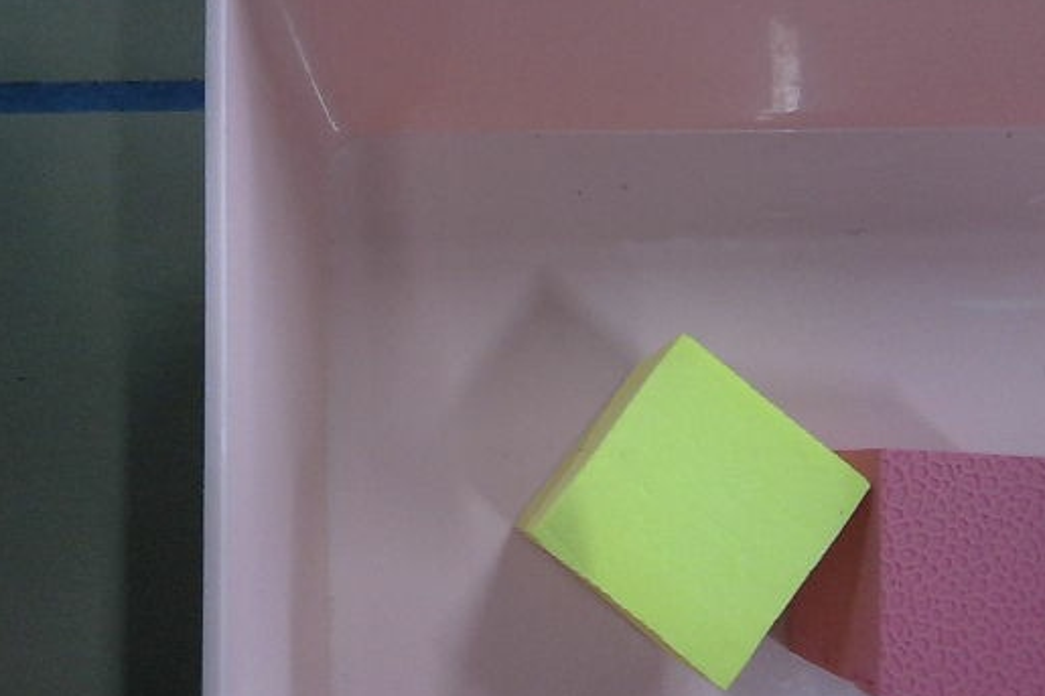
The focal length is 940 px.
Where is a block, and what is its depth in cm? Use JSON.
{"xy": [697, 504], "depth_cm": 23.3}
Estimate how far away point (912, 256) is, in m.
0.313
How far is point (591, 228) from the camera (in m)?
0.304
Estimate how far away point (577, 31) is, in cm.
25.0
